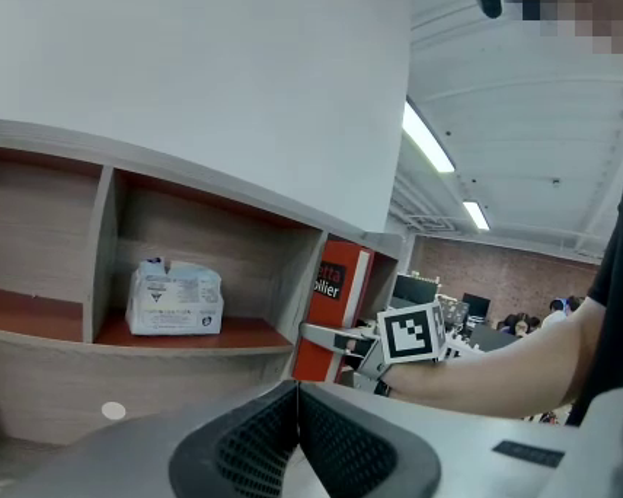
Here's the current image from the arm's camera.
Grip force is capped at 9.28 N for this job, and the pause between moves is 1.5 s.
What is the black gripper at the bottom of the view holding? Nothing
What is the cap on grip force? 9.28 N
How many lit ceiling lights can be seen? There are two lit ceiling lights.
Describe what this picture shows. A wooden shelf holds a white package and a red book, while a person's arm reaches in from the right beside a device with a black-and-white marker, with an office behind.
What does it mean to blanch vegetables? Boil briefly, then cool in ice water
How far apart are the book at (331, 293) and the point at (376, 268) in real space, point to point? 27.4 cm
